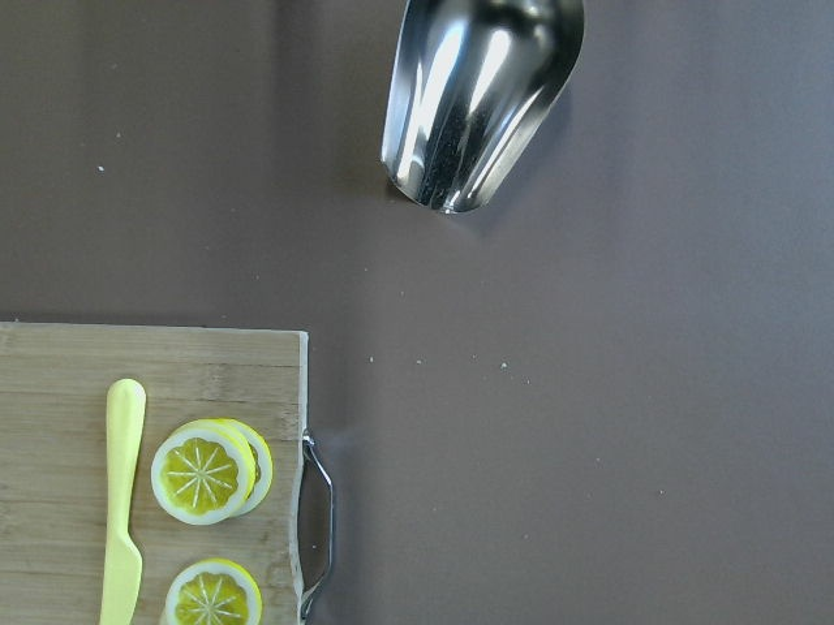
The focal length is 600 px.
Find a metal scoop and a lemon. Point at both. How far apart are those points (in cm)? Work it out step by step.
Metal scoop: at (482, 65), depth ≈ 33.8 cm
Lemon: at (215, 591), depth ≈ 35.7 cm
Offset across the image ≈ 34.3 cm
Depth offset = 35.7 - 33.8 = 1.9 cm
Straight-line distance = √(offset across the image² + depth offset²) = √(34.3² + 1.9²) = 34.4 cm
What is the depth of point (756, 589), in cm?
36.4
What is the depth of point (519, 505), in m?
0.370
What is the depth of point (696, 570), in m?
0.366
